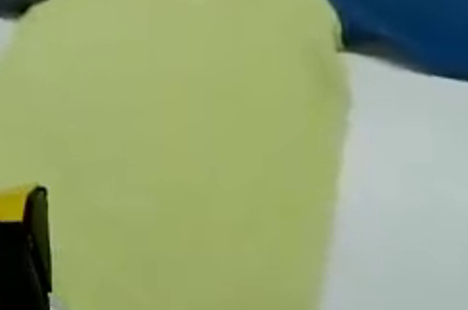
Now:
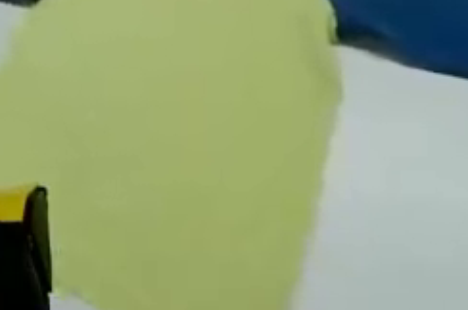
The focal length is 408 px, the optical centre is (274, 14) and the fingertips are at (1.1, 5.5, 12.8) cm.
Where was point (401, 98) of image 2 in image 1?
[409, 104]
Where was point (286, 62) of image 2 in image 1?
[288, 67]
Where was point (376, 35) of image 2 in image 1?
[378, 38]
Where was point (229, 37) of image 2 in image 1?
[229, 44]
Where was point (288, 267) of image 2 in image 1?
[305, 280]
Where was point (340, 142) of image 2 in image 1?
[351, 150]
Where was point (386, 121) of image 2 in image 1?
[395, 127]
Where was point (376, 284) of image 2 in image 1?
[393, 291]
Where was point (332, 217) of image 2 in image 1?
[348, 226]
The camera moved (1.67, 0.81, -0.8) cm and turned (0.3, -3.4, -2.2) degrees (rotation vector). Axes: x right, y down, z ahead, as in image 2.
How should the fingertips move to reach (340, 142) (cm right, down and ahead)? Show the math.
In image 1: (351, 150)
Lens distortion: small
With the camera's turn undone = (351, 150) rotated by (-0.3, 3.4, 2.2) degrees = (371, 157)
Shift in x = 371 - 340 = 31 px
Pixels from centre = 371 - 274 = 97 px
Depth = (focal length * move right - pixels from centre * move ahead) / shift = (408 * 1.67 - 97 * (-0.8)) / 31 = (681.36 - (-77.6)) / 31 = 758.96 / 31 = 24.5 cm
Right of the camera ~ 4.1 cm
Down from the camera ~ 8.1 cm
From the fingertips = (right, down, depth) - fingertips = (4.1, 8.1, 24.5) - (1.1, 5.5, 12.8) = (3.0, 2.6, 11.7) cm
Between the fingers? no
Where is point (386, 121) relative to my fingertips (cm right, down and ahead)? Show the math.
In image 1: (395, 127)
Lens distortion: large, but it has little effect on this depth
With the camera's turn undone = (395, 127) rotated by (-0.3, 3.4, 2.2) degrees = (417, 137)
Shift in x = 417 - 386 = 31 px
Pixels from centre = 417 - 274 = 143 px
Depth = (focal length * move right - pixels from centre * move ahead) / shift = (408 * 1.67 - 143 * (-0.8)) / 31 = (681.36 - (-114.4)) / 31 = 795.76 / 31 = 25.7 cm
Right of the camera ~ 7.4 cm
Down from the camera ~ 7.1 cm
From the fingertips = (right, down, depth) - fingertips = (7.4, 7.1, 25.7) - (1.1, 5.5, 12.8) = (6.3, 1.6, 12.9) cm
Between the fingers? no
